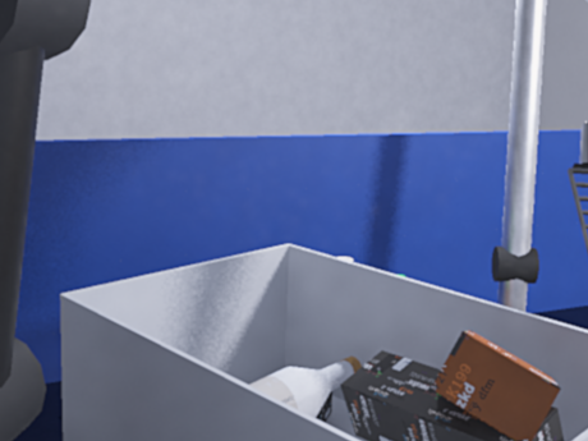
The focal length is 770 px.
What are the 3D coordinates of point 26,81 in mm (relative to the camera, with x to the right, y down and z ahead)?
(-215, -112, 607)

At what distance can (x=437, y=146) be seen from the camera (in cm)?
164.0

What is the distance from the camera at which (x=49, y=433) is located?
3.467 feet

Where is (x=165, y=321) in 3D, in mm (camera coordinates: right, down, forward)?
(-179, 140, 1072)

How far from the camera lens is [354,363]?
1078 mm

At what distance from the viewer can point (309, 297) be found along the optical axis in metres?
1.204

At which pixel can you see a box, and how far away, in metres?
(440, 427), 0.719 metres

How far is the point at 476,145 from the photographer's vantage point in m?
1.683

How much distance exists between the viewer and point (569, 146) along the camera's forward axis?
1.798 m

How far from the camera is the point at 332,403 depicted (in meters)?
1.173

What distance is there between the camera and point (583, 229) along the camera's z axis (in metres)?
0.910
